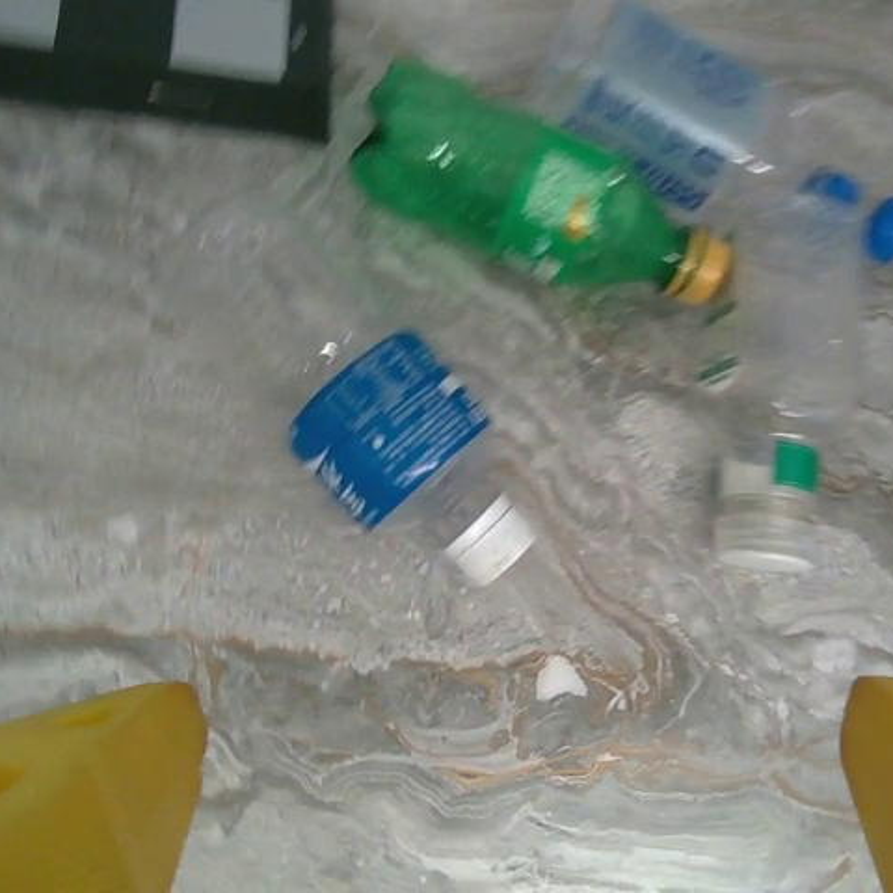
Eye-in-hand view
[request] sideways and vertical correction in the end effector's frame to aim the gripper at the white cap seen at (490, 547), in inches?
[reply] left 0.4 inches, then down 2.8 inches
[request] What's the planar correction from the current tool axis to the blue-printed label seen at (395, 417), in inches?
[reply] left 1.6 inches, then down 0.9 inches
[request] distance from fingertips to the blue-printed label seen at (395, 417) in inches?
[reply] 6.3 inches
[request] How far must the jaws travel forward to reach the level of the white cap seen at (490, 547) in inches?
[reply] 5.9 inches
